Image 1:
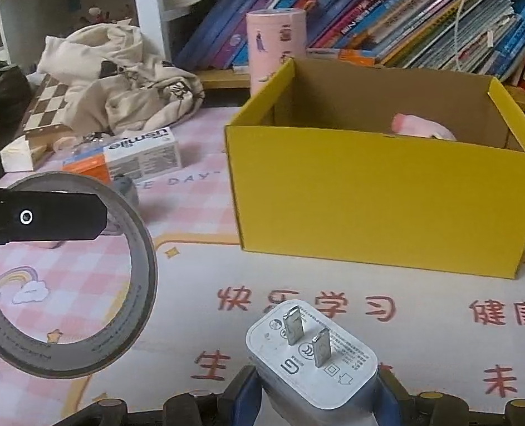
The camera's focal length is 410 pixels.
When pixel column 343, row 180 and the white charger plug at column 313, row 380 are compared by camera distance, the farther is pixel column 343, row 180.
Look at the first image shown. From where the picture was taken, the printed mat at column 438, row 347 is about 260 millimetres away.
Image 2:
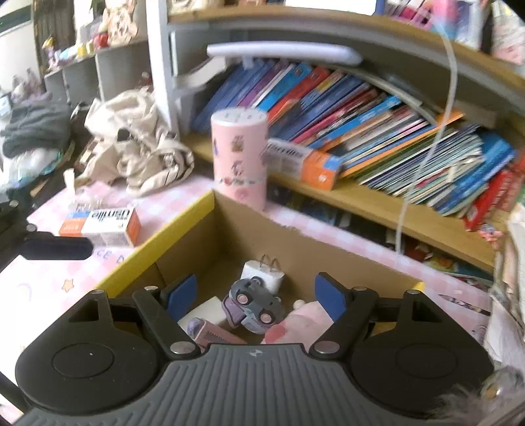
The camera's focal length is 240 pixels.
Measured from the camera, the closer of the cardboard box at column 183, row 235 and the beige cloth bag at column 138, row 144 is the cardboard box.
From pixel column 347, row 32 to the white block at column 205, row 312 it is 455 millimetres.
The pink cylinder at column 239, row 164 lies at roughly 337 millimetres from the camera.
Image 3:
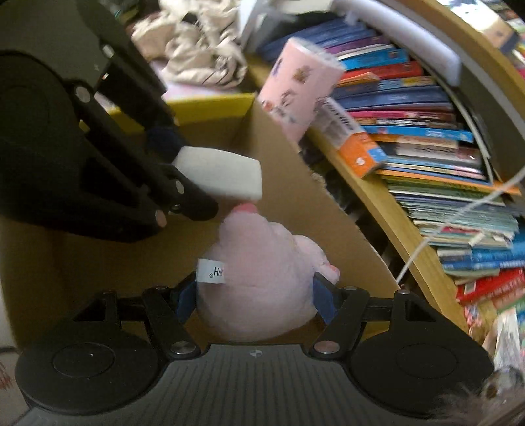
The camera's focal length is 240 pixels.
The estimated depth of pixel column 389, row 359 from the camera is 46 millimetres.
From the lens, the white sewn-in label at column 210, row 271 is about 103 millimetres away.
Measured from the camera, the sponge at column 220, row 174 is 138 millimetres away.
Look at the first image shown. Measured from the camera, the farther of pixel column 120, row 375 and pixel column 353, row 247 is pixel column 353, row 247.
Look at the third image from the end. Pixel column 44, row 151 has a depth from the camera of 606 millimetres.
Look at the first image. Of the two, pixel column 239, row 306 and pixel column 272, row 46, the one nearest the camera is pixel column 239, row 306.
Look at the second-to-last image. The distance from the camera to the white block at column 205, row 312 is 240 millimetres.
